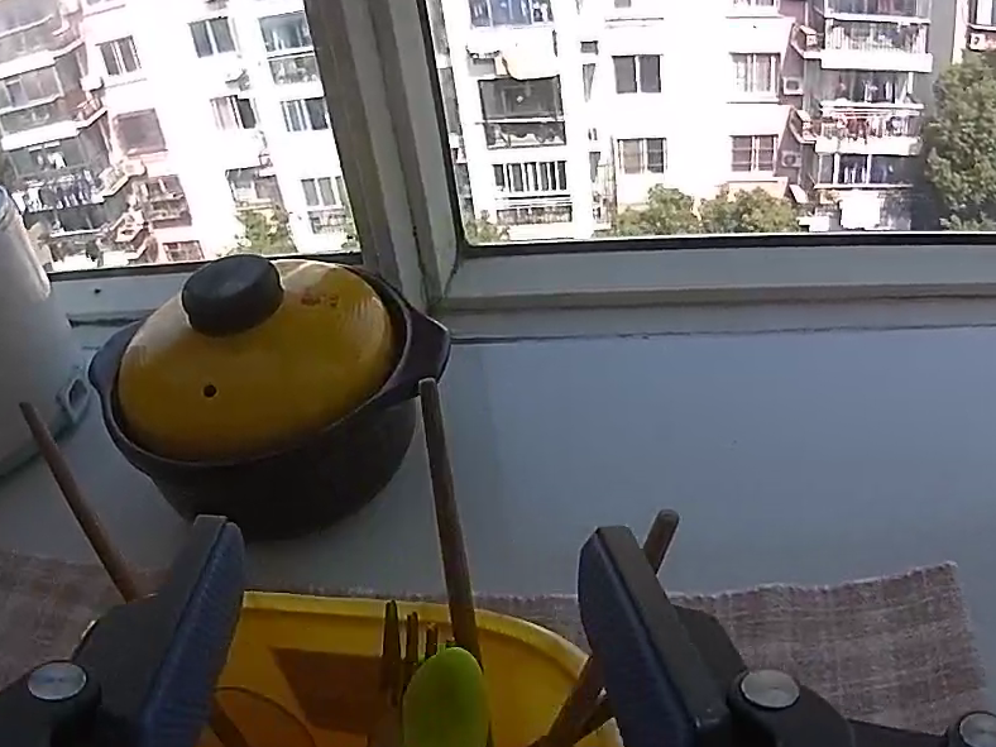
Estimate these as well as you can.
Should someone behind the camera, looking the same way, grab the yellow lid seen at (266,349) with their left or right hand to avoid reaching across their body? left
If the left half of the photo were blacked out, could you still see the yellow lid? no
